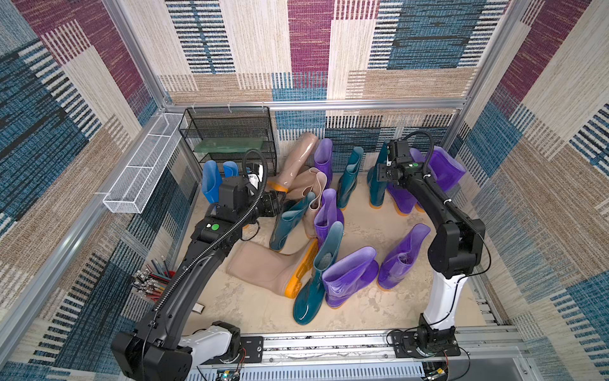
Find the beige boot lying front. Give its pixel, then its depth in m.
(277, 273), 0.861 m
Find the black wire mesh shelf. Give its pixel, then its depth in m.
(244, 136), 1.097 m
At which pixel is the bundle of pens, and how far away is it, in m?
(144, 280), 0.727 m
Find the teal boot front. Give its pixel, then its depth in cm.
(309, 300), 79.2 cm
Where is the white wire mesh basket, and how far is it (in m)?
(130, 193), 0.713 m
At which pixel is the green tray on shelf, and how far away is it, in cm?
(205, 145), 100.5 cm
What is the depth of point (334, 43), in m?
0.800
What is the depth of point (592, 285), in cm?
56.5
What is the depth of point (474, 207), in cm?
96.0
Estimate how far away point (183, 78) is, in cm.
88.0
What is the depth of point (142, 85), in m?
0.847
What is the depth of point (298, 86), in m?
0.917
